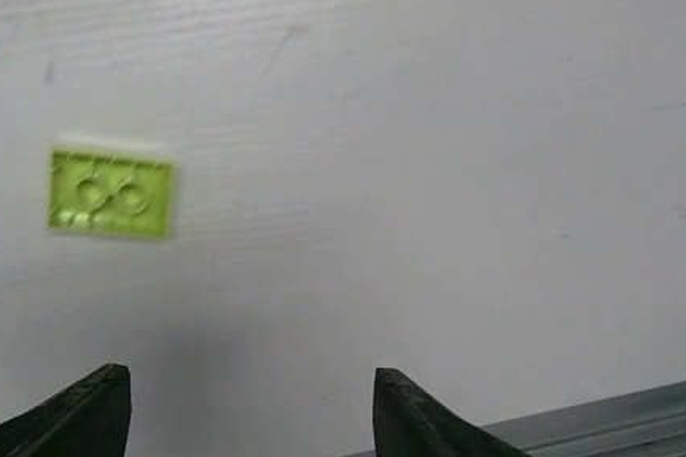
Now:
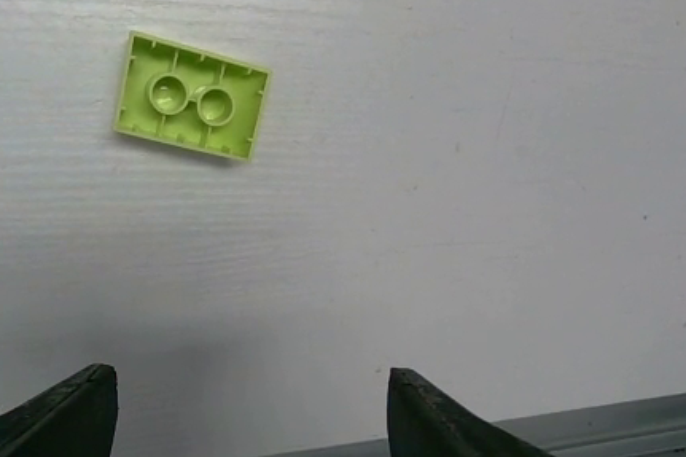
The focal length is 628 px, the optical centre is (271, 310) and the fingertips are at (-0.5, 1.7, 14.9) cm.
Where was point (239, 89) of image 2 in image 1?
[151, 180]
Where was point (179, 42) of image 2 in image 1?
[91, 150]
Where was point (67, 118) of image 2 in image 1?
[14, 216]
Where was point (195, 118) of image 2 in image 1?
[117, 208]
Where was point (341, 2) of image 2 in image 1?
[239, 87]
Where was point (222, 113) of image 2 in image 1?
[138, 202]
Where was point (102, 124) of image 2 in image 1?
[42, 221]
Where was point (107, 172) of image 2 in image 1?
[55, 256]
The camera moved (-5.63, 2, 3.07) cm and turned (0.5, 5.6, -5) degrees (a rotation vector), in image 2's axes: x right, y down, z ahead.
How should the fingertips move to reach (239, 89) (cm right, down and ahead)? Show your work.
In image 1: (151, 180)
Lens distortion: small
Corrected for the turn = (151, 180) rotated by (-0.5, -5.6, 5) degrees = (98, 170)
Parallax in x = 98 - 239 = -141 px
Pixels from centre = 98 - 271 = -173 px
Depth = (focal length × move right - pixels from centre × move ahead) / parallax = (628 × (-5.63) - (-173) × 3.07) / (-141) = (-3535.64 - (-531.11)) / (-141) = -3004.53 / (-141) = 21.3 cm
Right of the camera = (x - centre x) × depth / focal length = (239 - 271) × 21.3 / 628 = -1.1 cm
Down from the camera = (y - centre y) × depth / focal length = (89 - 310) × 21.3 / 628 = -7.5 cm
From the fingertips = (right, down, depth) - fingertips = (-1.1, -7.5, 21.3) - (-0.5, 1.7, 14.9) = (-0.6, -9.2, 6.4) cm
Between the fingers? no
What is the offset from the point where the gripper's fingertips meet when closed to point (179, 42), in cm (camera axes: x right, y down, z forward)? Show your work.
In image 1: (91, 150)
Lens distortion: small
Corrected for the turn = (91, 150) rotated by (-0.5, -5.6, 5) degrees = (38, 132)
Parallax in x = 38 - 179 = -141 px
Pixels from centre = 38 - 271 = -233 px
Depth = (focal length × move right - pixels from centre × move ahead) / parallax = (628 × (-5.63) - (-233) × 3.07) / (-141) = (-3535.64 - (-715.31)) / (-141) = -2820.33 / (-141) = 20.0 cm
Right of the camera = (x - centre x) × depth / focal length = (179 - 271) × 20.0 / 628 = -2.9 cm
Down from the camera = (y - centre y) × depth / focal length = (42 - 310) × 20.0 / 628 = -8.5 cm
From the fingertips = (right, down, depth) - fingertips = (-2.9, -8.5, 20.0) - (-0.5, 1.7, 14.9) = (-2.4, -10.2, 5.1) cm
Between the fingers? no
